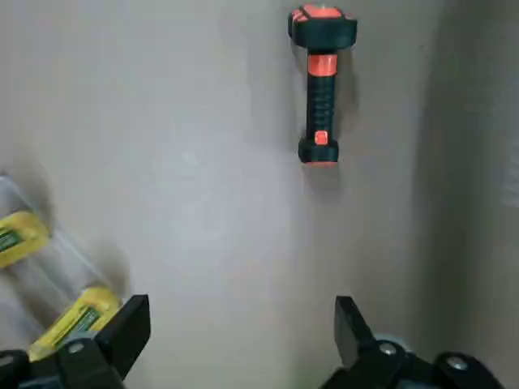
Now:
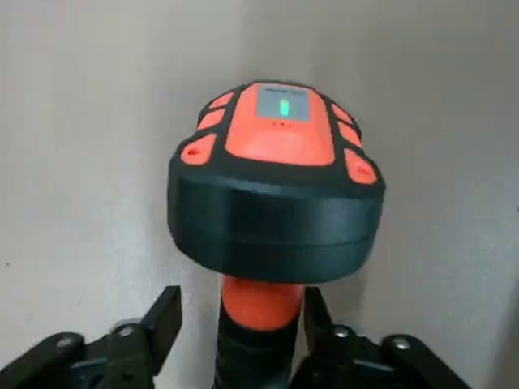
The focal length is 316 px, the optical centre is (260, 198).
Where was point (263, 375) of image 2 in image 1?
[326, 99]
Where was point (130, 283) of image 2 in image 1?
[258, 103]
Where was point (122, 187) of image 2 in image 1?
[252, 58]
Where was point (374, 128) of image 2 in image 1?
[356, 17]
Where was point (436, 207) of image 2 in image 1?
[386, 49]
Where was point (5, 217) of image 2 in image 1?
[201, 80]
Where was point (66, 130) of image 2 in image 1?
[226, 35]
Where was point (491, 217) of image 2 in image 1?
[409, 50]
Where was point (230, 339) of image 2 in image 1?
[313, 87]
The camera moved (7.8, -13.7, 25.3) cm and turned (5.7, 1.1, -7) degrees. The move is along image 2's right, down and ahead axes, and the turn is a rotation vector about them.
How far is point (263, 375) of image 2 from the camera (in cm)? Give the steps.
In image 1: (326, 99)
Lens distortion: small
Corrected for the turn = (326, 99) rotated by (-5.7, -1.1, 7) degrees = (328, 141)
Disparity in y = 141 − 375 = -234 px
Pixels from centre = 141 − 198 = -57 px
Depth = (focal length × move down − pixels from centre × move ahead) ÷ disparity = (316 × (-13.7) − (-57) × 25.3) ÷ (-234) = (-4329.2 − (-1442.1)) ÷ (-234) = -2887.1 ÷ (-234) = 12.3 cm
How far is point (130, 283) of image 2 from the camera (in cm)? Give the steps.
In image 1: (258, 103)
Lens distortion: small
Corrected for the turn = (258, 103) rotated by (-5.7, -1.1, 7) degrees = (261, 136)
Disparity in y = 136 − 283 = -147 px
Pixels from centre = 136 − 198 = -62 px
Depth = (focal length × move down − pixels from centre × move ahead) ÷ disparity = (316 × (-13.7) − (-62) × 25.3) ÷ (-147) = (-4329.2 − (-1568.6)) ÷ (-147) = -2760.6 ÷ (-147) = 18.8 cm
